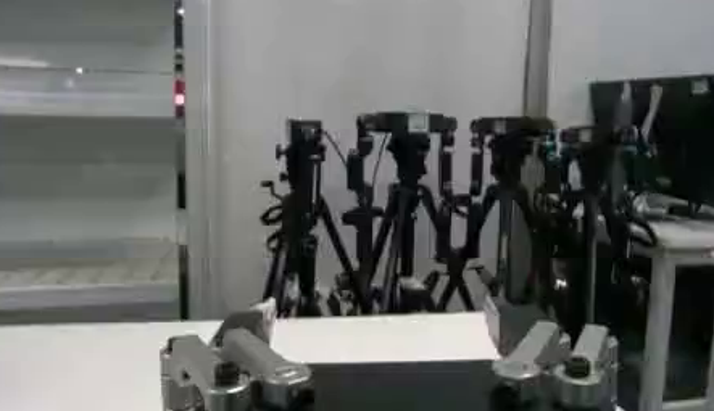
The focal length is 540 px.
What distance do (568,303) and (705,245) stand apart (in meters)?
0.36

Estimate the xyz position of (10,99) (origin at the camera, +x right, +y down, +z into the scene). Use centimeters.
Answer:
(-66.1, -20.3, 102.7)

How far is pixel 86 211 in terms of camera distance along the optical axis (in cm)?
139.5

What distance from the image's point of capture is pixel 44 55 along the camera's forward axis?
4.465 feet

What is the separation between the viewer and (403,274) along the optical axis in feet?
4.42

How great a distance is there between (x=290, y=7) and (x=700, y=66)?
1.52m

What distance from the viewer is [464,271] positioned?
1514mm

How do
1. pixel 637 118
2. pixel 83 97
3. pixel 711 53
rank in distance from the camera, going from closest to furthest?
1. pixel 83 97
2. pixel 637 118
3. pixel 711 53

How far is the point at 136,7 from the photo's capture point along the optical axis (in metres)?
1.39

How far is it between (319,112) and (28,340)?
117.7 centimetres

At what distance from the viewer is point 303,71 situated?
167.6 cm

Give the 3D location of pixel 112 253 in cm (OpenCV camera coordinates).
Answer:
(-58.6, 11.6, 129.0)

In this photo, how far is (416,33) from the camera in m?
1.74

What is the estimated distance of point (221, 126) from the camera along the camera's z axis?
1628 mm

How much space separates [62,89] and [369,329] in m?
1.13

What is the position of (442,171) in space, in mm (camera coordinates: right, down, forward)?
(232, -91, 1444)

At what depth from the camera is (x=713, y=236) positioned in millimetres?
1391

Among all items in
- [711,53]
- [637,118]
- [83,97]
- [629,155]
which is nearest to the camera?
[83,97]

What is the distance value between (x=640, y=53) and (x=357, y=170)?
51.24 inches

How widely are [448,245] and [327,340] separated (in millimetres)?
814

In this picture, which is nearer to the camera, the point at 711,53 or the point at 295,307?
the point at 295,307

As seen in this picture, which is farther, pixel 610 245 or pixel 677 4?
pixel 677 4

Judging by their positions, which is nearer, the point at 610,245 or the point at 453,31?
the point at 610,245
